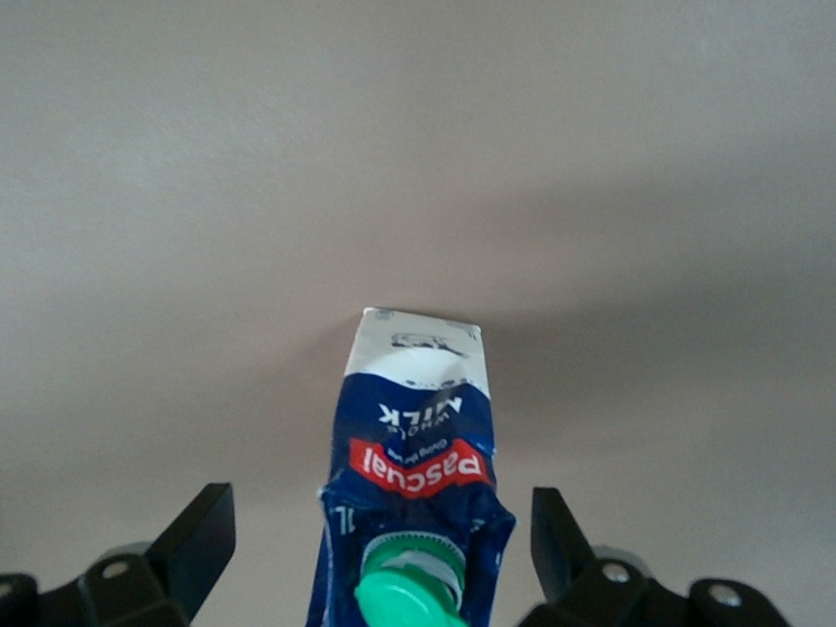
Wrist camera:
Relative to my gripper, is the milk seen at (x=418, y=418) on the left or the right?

Right.

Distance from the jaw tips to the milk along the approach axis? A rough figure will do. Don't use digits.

Four centimetres.

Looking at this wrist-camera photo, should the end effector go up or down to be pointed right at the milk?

Up.

